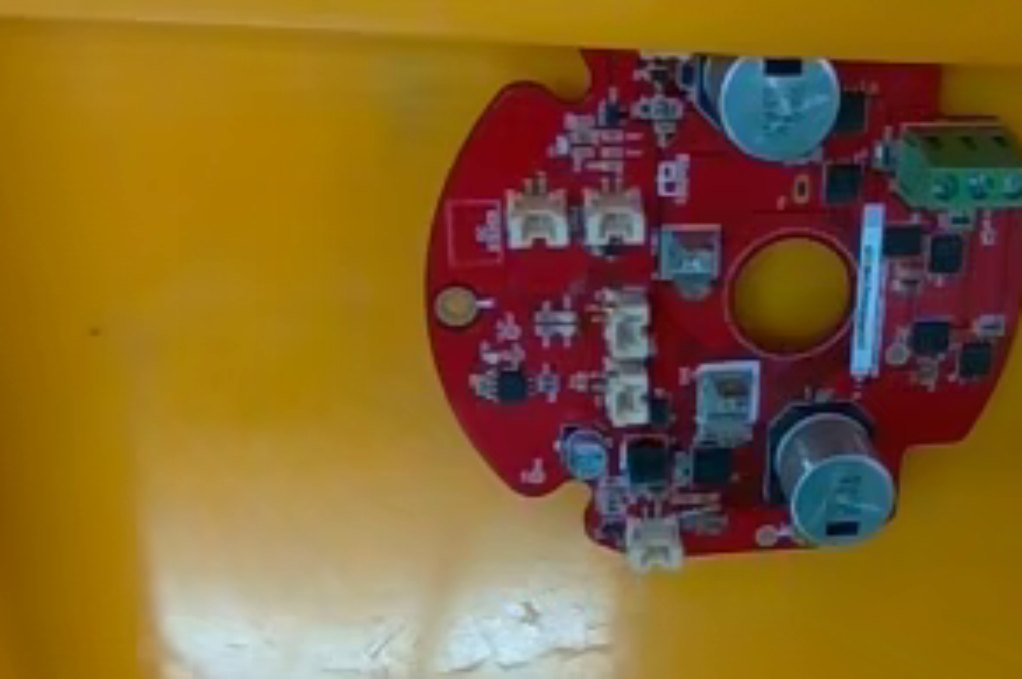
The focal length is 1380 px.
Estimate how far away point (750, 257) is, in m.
0.206
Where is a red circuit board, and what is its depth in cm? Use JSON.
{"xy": [526, 358], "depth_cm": 20.8}
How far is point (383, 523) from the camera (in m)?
0.238
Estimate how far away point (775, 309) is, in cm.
21.4
